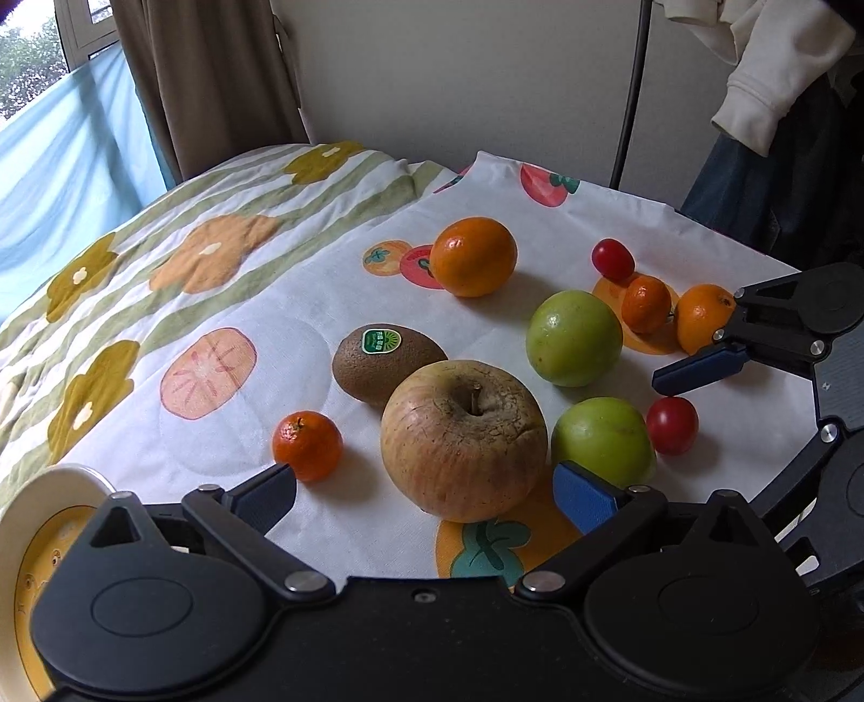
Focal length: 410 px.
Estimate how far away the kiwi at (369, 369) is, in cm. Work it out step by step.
Physical size: about 5.2 cm
Endpoints: (344, 391), (416, 331)
Size in pixels = sqrt((416 - 344)^2 + (391 - 331)^2) = 94 px
Depth = focal length * physical size / size in pixels = 410 * 5.2 / 94 = 22.7 cm
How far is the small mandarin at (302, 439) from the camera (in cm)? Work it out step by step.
Physical size: about 3.7 cm
Endpoints: (280, 421), (336, 468)
Size in pixels = sqrt((336 - 280)^2 + (468 - 421)^2) = 73 px
Depth = focal length * physical size / size in pixels = 410 * 3.7 / 73 = 20.8 cm
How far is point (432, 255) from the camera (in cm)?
26.8
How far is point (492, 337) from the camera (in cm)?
26.0
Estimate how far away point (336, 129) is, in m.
1.154
